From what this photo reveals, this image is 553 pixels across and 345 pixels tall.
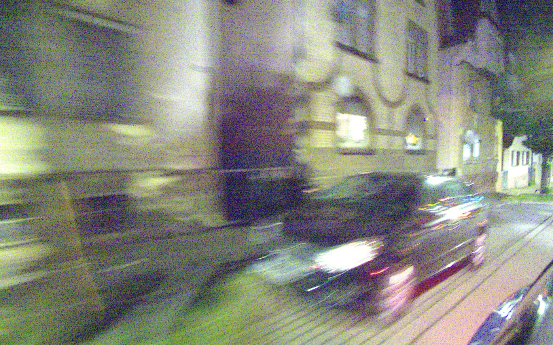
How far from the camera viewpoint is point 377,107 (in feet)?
32.4

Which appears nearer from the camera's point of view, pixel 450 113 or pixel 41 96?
pixel 41 96

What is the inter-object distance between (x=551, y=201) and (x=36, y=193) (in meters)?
19.3

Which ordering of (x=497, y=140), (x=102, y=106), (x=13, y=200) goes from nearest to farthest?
(x=13, y=200), (x=102, y=106), (x=497, y=140)

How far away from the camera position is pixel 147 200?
16.4 ft

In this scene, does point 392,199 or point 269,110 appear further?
point 269,110

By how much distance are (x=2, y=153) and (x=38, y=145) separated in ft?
1.32

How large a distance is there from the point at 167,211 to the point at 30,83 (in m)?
2.74

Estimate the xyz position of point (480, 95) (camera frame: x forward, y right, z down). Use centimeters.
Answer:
(1730, 1257, -428)

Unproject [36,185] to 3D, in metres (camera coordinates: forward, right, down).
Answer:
(4.03, -3.33, 0.22)

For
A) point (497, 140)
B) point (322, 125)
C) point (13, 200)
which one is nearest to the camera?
point (13, 200)

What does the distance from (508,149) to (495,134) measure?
5673mm

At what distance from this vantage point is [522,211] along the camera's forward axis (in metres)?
10.6

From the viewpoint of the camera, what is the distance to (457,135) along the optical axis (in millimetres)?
15531

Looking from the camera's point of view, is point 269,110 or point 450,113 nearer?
point 269,110

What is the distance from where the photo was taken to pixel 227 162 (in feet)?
35.9

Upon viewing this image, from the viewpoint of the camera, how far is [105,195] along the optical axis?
4559 mm

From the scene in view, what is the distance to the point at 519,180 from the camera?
24901 millimetres

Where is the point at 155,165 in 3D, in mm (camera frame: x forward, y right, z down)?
(5172, -2113, -67)

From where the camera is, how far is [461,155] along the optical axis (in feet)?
50.8

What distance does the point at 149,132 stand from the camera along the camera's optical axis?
507 cm

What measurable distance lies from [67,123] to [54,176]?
787mm

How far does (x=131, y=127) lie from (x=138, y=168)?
2.23 ft
